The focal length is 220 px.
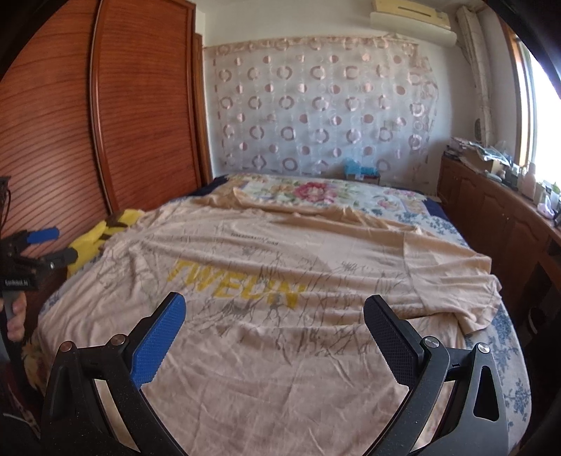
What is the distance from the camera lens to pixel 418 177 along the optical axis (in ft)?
5.681

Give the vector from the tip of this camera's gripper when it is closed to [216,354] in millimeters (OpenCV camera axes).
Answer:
(-54, 75, 40)

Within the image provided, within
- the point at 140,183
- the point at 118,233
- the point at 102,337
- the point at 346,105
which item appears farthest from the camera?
the point at 346,105

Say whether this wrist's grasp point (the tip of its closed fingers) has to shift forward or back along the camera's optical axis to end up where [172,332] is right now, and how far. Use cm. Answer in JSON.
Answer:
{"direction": "back", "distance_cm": 4.3}

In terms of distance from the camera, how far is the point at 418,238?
28.3cm

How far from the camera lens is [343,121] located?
5.767 feet

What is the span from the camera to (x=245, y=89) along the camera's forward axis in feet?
5.939

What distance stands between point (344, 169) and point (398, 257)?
1798 millimetres

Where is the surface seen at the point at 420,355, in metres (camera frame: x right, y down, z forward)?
(0.051, 0.043, 0.054)

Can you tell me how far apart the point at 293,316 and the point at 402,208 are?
1100mm

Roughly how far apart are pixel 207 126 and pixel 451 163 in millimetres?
2496

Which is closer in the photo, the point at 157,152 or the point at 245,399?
the point at 245,399

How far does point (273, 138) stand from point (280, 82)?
591mm

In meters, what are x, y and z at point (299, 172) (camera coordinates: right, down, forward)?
(0.250, -0.601, 2.118)

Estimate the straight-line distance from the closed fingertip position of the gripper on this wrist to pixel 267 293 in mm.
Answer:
112

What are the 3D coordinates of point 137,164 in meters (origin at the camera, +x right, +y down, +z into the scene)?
(-0.655, -0.326, 0.849)

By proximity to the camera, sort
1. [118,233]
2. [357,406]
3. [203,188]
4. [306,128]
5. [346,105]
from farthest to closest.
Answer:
[306,128] > [346,105] > [203,188] > [118,233] > [357,406]

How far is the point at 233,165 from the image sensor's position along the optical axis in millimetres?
2281

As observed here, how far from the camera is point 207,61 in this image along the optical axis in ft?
5.615

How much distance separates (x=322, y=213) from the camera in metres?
0.379

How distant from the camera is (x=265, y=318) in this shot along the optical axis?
0.205 meters

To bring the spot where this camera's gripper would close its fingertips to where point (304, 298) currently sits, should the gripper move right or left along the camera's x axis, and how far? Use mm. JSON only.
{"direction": "right", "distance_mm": 31}

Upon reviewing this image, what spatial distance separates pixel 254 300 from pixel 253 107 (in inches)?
84.08

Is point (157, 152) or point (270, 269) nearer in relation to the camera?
point (270, 269)

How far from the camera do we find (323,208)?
39.7 cm

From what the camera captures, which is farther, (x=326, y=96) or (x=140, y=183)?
(x=326, y=96)

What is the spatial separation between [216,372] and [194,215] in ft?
1.087
